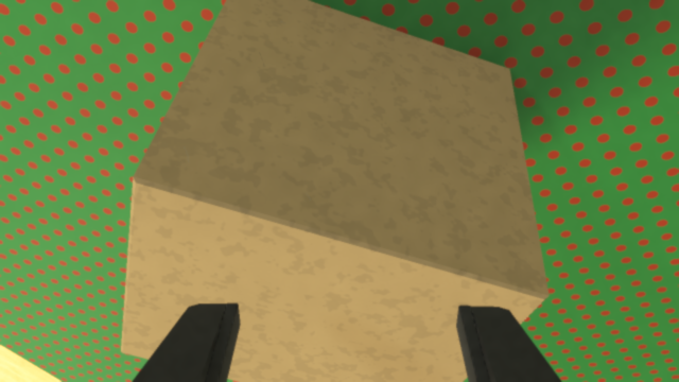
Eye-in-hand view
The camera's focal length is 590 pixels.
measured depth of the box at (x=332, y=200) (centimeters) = 13.6
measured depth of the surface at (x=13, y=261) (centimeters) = 32.1
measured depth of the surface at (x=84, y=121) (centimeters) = 24.3
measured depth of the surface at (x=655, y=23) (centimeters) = 18.7
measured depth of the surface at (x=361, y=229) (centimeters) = 13.2
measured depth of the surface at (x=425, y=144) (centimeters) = 16.0
